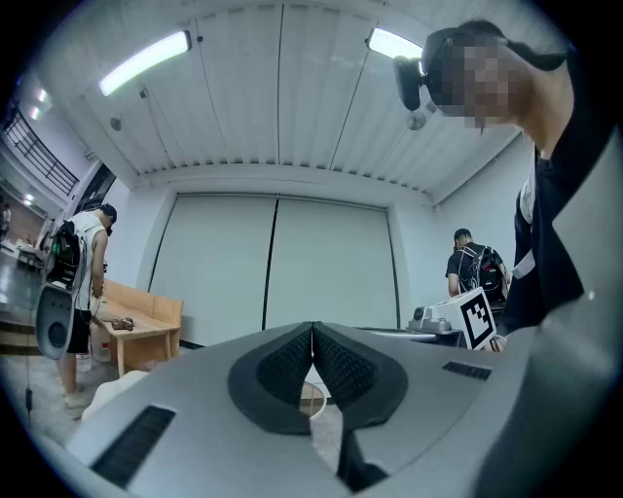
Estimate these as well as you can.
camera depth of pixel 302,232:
187.6 centimeters
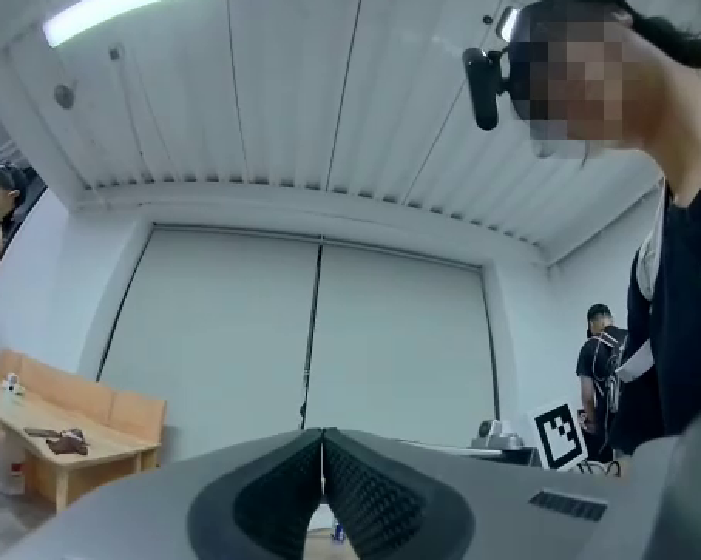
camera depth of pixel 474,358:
189.6 centimeters
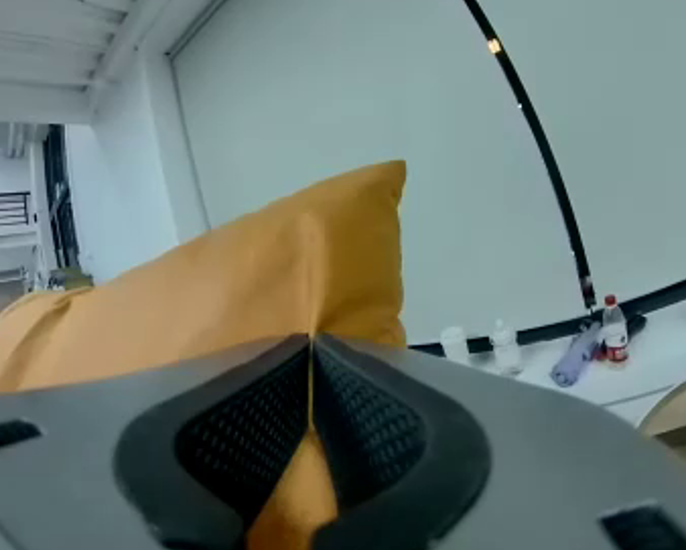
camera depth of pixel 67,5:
95.6 centimeters
